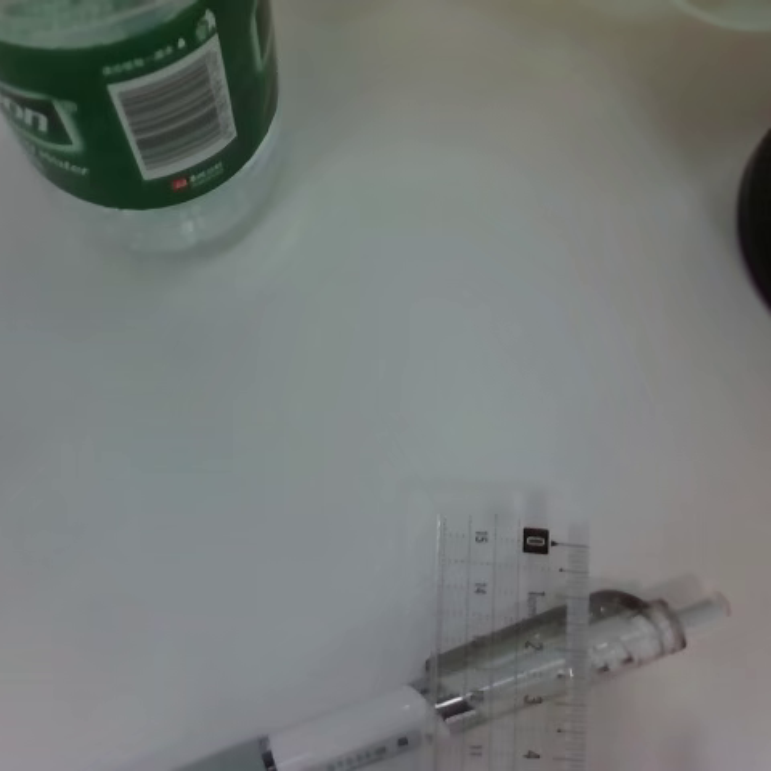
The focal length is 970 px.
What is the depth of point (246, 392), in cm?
22.1
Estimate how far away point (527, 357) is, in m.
0.219
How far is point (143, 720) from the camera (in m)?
0.200
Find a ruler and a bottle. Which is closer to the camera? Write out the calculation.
Ruler: at (511, 562), depth ≈ 20.5 cm
Bottle: at (140, 103), depth ≈ 17.1 cm
Comparison: 17.1 < 20.5
Closer: bottle
